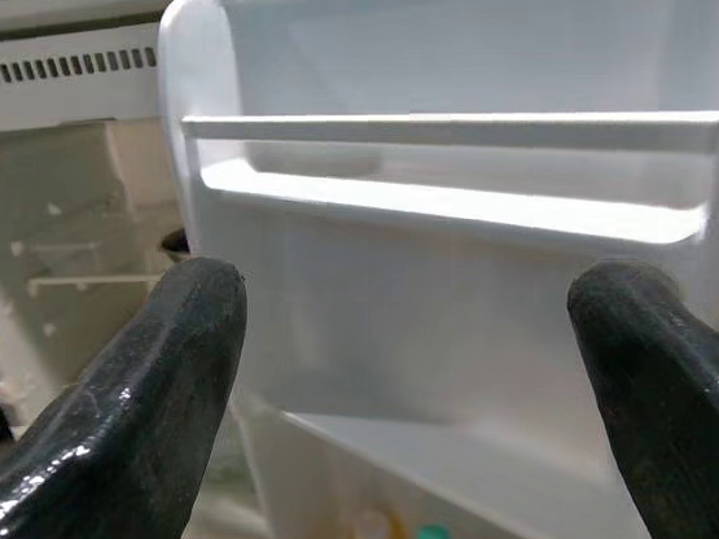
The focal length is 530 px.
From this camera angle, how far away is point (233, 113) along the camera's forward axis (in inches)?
15.58

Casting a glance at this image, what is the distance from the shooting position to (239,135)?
0.359 metres

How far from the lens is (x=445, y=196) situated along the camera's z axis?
0.276 metres

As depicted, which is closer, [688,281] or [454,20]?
[688,281]

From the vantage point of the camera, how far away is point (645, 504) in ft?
0.258

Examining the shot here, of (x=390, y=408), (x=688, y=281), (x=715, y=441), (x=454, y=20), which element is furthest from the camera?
(x=390, y=408)

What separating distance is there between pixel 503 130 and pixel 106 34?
0.508 meters

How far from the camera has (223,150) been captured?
1.265ft

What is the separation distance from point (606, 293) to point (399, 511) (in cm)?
48.3

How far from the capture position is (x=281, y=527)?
543mm

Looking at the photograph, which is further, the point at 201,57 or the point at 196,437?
the point at 201,57

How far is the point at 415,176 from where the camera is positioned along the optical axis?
1.000 ft

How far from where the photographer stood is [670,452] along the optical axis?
7.2 cm

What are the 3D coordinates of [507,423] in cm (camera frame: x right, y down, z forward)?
(11.0, 11.5, 38.8)

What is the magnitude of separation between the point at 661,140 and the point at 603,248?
5.0 cm

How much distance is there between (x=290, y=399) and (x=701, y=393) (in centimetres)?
43.4

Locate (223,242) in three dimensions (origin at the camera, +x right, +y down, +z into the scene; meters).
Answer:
(-0.107, -0.021, 0.413)

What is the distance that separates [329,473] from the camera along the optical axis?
0.559m

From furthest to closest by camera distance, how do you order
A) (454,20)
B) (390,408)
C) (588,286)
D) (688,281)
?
(390,408), (454,20), (688,281), (588,286)

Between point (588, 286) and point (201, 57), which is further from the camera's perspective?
point (201, 57)

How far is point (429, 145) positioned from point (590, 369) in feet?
0.633

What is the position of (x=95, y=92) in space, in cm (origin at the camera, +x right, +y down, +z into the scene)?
(-29.9, -19.9, 59.5)

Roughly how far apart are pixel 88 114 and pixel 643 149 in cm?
59.8
